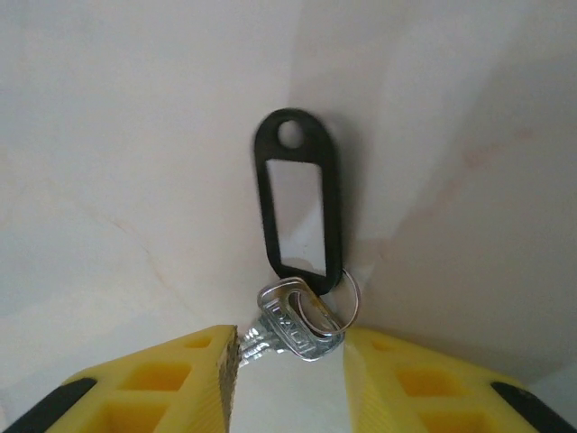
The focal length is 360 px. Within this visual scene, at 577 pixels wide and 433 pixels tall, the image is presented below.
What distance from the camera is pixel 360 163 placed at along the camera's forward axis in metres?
0.08

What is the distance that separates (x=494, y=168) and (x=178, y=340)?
0.08 m

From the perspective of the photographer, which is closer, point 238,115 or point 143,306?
point 238,115

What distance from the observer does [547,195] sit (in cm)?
6.7

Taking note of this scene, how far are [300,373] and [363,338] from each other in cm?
3.2

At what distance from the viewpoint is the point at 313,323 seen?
97 millimetres

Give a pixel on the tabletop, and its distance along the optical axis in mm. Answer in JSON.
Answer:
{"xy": [125, 135], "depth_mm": 123}

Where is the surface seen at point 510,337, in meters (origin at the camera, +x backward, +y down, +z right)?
(-0.075, 0.026, 0.048)

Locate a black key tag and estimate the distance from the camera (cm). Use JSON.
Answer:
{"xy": [297, 203], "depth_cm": 9.4}

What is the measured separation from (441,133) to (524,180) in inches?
0.71

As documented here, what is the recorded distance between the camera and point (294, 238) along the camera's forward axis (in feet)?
0.32

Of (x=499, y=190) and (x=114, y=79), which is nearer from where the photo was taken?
(x=499, y=190)

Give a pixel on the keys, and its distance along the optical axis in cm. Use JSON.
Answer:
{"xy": [290, 327], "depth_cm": 9.9}

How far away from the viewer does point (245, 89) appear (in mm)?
95

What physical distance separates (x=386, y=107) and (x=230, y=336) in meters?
0.07

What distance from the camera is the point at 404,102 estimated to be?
7.6 cm

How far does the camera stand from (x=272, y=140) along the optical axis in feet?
0.29

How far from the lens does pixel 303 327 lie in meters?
0.10

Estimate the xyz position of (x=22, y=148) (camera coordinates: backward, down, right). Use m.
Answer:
(-0.159, -0.031, -0.120)

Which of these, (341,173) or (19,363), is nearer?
(341,173)
